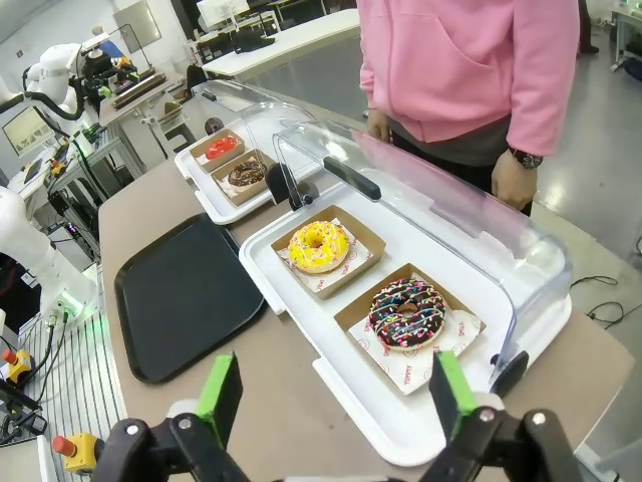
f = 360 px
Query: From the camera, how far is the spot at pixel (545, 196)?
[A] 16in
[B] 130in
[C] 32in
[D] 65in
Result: [D] 65in
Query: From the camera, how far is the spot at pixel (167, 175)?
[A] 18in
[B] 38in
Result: [B] 38in
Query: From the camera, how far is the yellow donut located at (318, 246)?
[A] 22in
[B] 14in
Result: [A] 22in
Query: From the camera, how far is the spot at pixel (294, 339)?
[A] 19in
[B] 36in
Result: [A] 19in
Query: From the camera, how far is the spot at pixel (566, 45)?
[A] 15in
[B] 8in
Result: [A] 15in
